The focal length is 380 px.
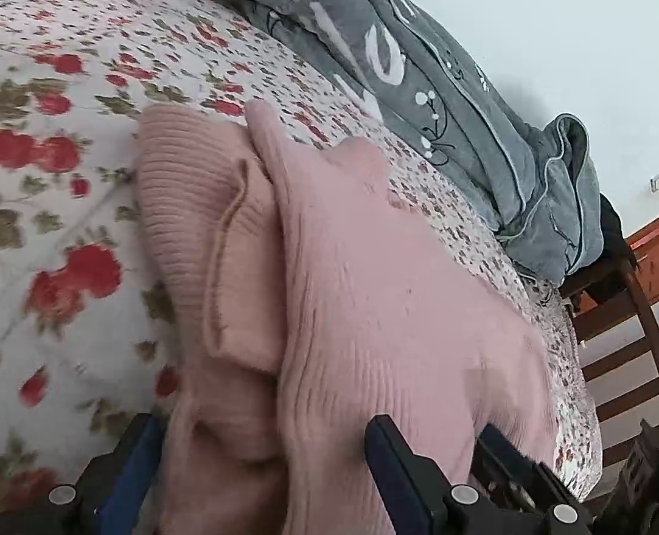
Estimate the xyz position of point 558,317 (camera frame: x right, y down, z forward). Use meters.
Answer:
(0.631, 0.107, 0.882)

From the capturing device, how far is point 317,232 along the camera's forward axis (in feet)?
0.443

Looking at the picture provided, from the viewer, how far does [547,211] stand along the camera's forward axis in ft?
2.318

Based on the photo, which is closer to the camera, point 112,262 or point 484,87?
point 112,262

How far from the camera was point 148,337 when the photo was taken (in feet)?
0.357

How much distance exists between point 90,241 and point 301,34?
18.04 inches

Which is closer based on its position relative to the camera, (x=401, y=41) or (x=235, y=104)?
(x=235, y=104)

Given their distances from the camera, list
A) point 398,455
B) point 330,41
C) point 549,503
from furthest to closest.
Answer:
point 330,41, point 549,503, point 398,455

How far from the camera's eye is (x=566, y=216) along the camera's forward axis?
710mm

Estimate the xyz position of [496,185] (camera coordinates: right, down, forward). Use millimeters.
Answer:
(324, -164, 661)

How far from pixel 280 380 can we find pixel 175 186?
7.5 centimetres

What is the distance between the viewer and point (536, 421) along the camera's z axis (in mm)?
272

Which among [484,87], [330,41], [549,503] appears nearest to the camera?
[549,503]

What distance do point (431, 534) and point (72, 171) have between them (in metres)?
0.160

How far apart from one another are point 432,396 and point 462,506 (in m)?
0.089

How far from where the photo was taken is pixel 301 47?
17.43 inches

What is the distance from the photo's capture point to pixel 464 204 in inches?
25.52

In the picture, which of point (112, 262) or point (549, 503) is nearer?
point (112, 262)

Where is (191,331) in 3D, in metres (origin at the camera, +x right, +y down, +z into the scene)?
(-0.040, 0.018, 0.104)

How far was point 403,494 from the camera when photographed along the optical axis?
78 mm

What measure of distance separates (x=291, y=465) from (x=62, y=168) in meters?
0.131

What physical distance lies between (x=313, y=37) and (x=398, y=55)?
0.399 ft

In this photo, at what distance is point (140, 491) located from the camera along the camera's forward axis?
0.243ft
